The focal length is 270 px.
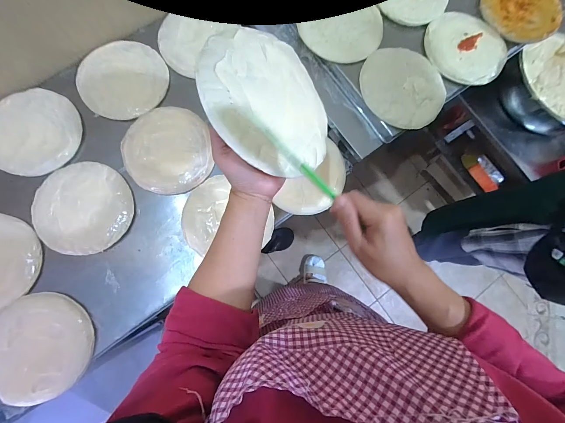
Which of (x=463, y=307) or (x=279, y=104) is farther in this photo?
(x=279, y=104)

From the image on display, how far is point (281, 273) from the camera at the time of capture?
4.226ft

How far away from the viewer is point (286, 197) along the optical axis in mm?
624

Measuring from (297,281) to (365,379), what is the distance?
112.0 centimetres

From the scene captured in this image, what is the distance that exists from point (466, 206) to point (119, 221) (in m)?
1.036

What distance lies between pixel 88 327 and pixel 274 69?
608mm

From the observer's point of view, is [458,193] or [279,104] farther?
[458,193]

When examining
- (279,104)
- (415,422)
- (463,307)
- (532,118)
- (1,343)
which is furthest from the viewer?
(532,118)

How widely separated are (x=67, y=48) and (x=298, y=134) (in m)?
0.653

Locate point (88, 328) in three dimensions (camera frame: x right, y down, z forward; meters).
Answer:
(-0.398, 0.239, 0.559)

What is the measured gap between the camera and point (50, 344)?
540 mm

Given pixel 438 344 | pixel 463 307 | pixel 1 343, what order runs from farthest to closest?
pixel 1 343 > pixel 463 307 > pixel 438 344

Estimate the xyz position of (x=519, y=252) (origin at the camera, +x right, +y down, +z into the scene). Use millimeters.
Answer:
(539, 94, 621)

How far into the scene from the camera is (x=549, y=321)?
1374 mm

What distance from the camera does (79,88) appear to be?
62.7 centimetres

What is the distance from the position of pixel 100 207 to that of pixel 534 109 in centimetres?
126.2

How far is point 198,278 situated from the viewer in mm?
327

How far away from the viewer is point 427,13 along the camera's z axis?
0.677 meters

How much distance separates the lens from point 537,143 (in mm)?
917

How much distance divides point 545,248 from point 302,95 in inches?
23.68

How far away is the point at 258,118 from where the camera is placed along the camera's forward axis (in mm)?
311

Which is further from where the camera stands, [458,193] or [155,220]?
[458,193]

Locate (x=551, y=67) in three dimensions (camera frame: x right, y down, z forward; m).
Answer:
(0.908, -0.484, 0.921)
